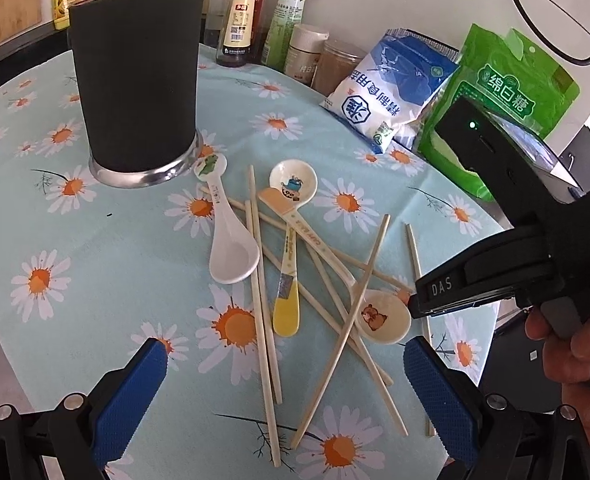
Operator: distance from camera to the dark utensil holder at (140,98)?
(A) 9 centimetres (B) 18 centimetres (C) 60 centimetres (D) 32 centimetres
Robot: B
Operator: What's the range from the camera to pixel (380,422)?
(A) 26 centimetres (B) 10 centimetres (C) 16 centimetres
Robot: C
Operator: How far back from the lens is pixel (58,293)?
(A) 16 centimetres (B) 8 centimetres
Robot: A
Operator: At what distance from the camera does pixel (153,473) appear?
(A) 5 centimetres (B) 11 centimetres
Robot: B
Operator: Which one is less deep in the scene, pixel (309,145) or pixel (122,244)?
(A) pixel (122,244) (B) pixel (309,145)
Robot: A
